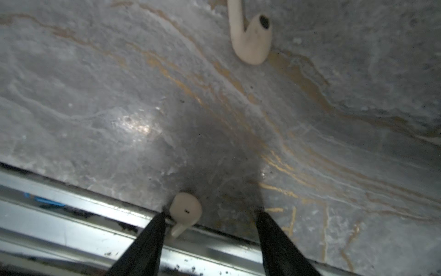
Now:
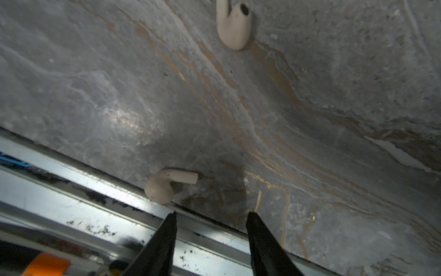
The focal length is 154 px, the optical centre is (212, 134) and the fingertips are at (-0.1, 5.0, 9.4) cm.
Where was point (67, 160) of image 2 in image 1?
[97, 196]
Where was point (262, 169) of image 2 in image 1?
[294, 184]
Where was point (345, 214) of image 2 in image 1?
[395, 222]
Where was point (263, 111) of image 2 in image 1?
[291, 124]
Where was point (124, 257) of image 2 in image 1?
out of view
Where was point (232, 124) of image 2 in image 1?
[258, 142]
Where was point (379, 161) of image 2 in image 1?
[435, 161]
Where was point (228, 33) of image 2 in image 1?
[247, 49]
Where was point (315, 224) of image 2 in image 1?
[360, 236]
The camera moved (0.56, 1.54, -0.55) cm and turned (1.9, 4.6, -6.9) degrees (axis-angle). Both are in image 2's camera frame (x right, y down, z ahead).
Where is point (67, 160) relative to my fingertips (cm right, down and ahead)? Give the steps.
In image 1: (97, 196)
Lens distortion: small
Corrected for the turn = (97, 196) rotated by (-1.9, -4.6, 6.9) degrees = (67, 190)
Parallax in y = 190 - 160 = 30 px
Pixels from centre = 190 - 134 = 56 px
Depth = (focal length * move down - pixels from centre * move ahead) / parallax = (154 * 1.54 - 56 * (-0.55)) / 30 = (237.16 - (-30.8)) / 30 = 267.96 / 30 = 8.9 cm
Right of the camera = (x - centre x) * depth / focal length = (67 - 212) * 8.9 / 154 = -8.4 cm
Down from the camera = (y - centre y) * depth / focal length = (160 - 134) * 8.9 / 154 = 1.5 cm
From the fingertips = (right, down, depth) - fingertips = (-8.4, 1.5, 8.9) - (-0.1, 5.0, 9.4) = (-8.3, -3.5, -0.5) cm
Between the fingers? no
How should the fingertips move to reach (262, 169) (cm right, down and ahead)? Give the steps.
In image 1: (294, 184)
Lens distortion: small
Corrected for the turn = (294, 184) rotated by (-1.9, -4.6, 6.9) degrees = (273, 196)
Parallax in y = 196 - 169 = 27 px
Pixels from centre = 196 - 134 = 62 px
Depth = (focal length * move down - pixels from centre * move ahead) / parallax = (154 * 1.54 - 62 * (-0.55)) / 27 = (237.16 - (-34.1)) / 27 = 271.26 / 27 = 10.0 cm
Right of the camera ~ 3.2 cm
Down from the camera ~ 2.1 cm
From the fingertips = (right, down, depth) - fingertips = (3.2, 2.1, 10.0) - (-0.1, 5.0, 9.4) = (3.3, -2.9, 0.6) cm
Between the fingers? no
